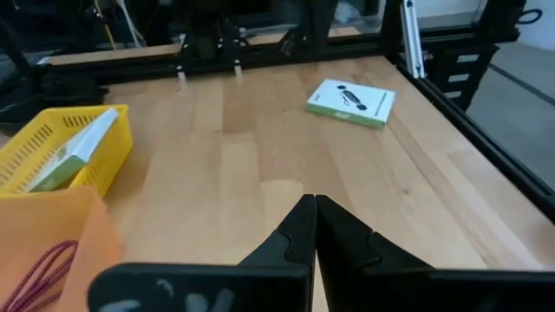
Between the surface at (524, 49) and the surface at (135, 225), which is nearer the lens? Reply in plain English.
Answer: The surface at (135, 225) is closer to the camera.
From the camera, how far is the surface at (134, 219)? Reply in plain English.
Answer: About 298 mm.
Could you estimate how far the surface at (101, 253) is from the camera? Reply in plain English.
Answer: It's about 229 mm away.
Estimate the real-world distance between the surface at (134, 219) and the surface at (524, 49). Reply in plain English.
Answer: 3345 mm
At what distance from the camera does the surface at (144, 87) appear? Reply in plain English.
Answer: 515 mm from the camera.
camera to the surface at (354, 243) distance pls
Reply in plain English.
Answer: 67 mm or so.
